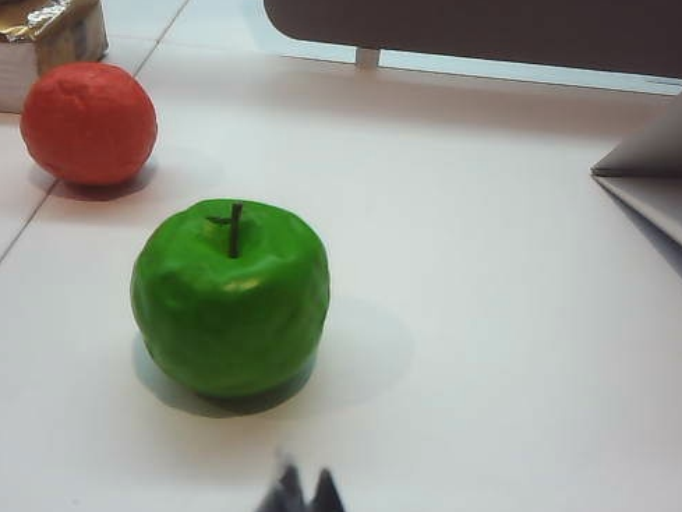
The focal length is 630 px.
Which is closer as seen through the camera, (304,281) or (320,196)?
(304,281)

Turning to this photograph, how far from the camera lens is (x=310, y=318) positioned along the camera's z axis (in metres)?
0.255

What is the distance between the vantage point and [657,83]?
0.660 meters

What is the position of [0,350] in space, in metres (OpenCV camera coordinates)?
(-0.150, 0.042, 0.288)

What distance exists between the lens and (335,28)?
1.946 ft

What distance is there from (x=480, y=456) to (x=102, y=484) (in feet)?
0.482

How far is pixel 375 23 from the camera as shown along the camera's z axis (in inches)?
23.24

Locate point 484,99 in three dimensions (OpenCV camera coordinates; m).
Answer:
(0.134, -0.146, 0.585)

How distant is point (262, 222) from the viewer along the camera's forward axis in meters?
0.263

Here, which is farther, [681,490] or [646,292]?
[646,292]

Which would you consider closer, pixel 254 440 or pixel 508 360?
pixel 254 440

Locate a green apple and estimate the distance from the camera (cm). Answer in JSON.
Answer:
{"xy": [232, 299], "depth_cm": 23.5}

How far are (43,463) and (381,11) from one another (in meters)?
0.480

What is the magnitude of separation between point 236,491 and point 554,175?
1.124ft

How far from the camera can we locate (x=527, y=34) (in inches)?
23.51

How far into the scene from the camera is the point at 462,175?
1.511 ft

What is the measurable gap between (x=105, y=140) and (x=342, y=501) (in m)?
0.240

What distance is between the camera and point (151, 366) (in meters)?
0.287
